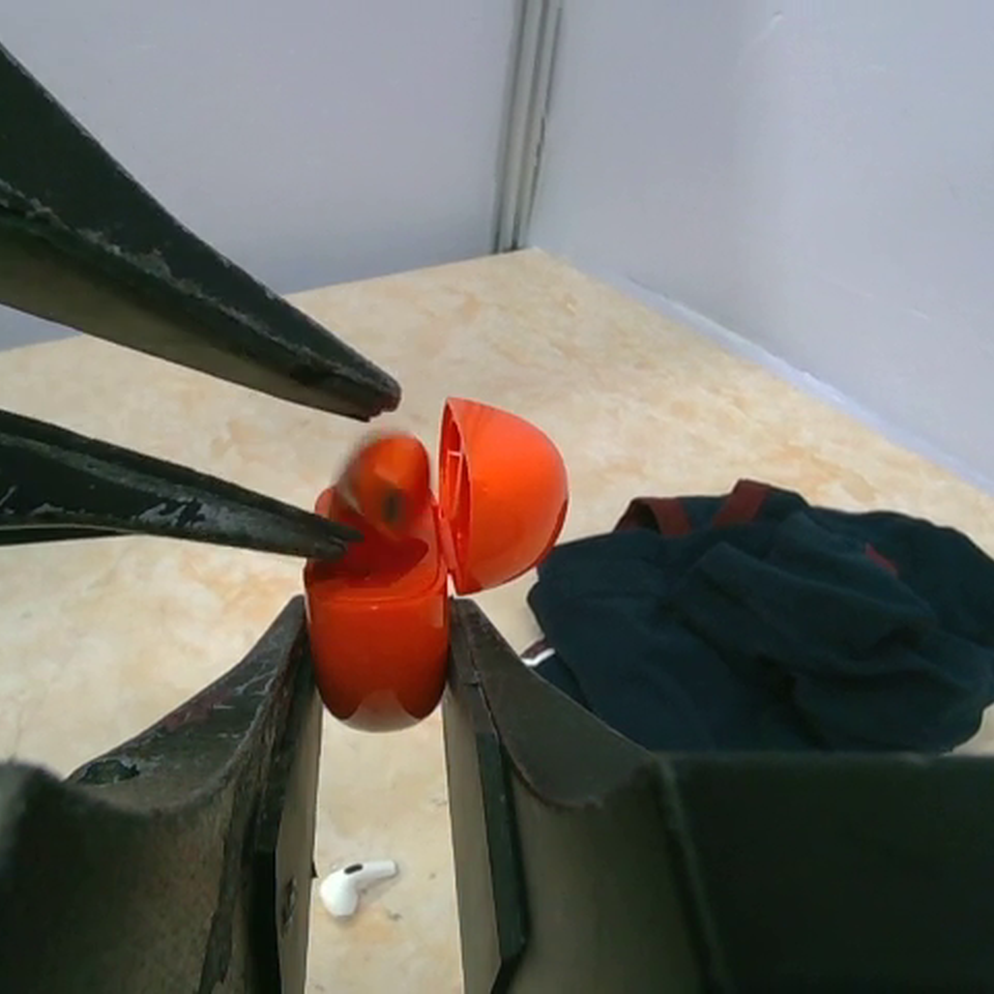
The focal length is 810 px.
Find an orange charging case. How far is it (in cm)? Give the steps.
Location: (379, 601)
Edges: (317, 685), (512, 417)
Size in pixels = sqrt((512 - 317)^2 + (685 - 417)^2) = 331 px
Real size: about 4.8 cm
Depth = focal length * real size / size in pixels = 810 * 4.8 / 331 = 11.7 cm
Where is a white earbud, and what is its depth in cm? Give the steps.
Location: (342, 885)
Edges: (326, 908), (377, 859)
Size in pixels = sqrt((377 - 326)^2 + (908 - 859)^2) = 71 px
Real size: about 2.9 cm
Depth = focal length * real size / size in pixels = 810 * 2.9 / 71 = 33.1 cm
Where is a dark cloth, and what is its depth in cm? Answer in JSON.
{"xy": [748, 620], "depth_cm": 36.4}
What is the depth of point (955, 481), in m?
0.579
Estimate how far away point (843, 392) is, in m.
0.663
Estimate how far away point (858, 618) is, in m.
0.350
